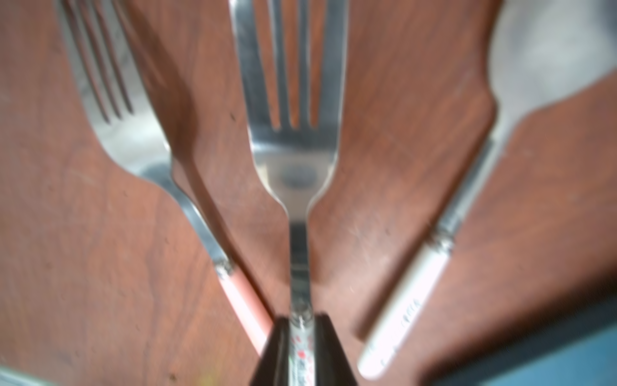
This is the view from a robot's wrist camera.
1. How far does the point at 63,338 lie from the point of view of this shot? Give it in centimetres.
Approximately 14.8 centimetres
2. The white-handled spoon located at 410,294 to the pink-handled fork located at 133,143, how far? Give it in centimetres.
Approximately 11.4 centimetres
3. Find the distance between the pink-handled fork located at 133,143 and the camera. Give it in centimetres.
Approximately 7.0 centimetres
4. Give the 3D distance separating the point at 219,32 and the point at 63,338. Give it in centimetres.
Approximately 21.4 centimetres
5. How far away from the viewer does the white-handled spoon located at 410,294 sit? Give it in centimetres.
Approximately 8.8 centimetres
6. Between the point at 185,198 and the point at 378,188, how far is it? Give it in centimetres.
Approximately 7.2 centimetres
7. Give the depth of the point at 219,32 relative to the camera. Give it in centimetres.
Approximately 6.1 centimetres
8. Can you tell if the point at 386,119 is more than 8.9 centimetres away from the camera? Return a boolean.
False
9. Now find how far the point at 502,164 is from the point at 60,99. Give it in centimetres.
Approximately 15.0 centimetres
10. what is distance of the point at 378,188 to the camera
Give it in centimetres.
Approximately 7.8 centimetres
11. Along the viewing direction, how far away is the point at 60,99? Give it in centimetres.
Approximately 7.4 centimetres
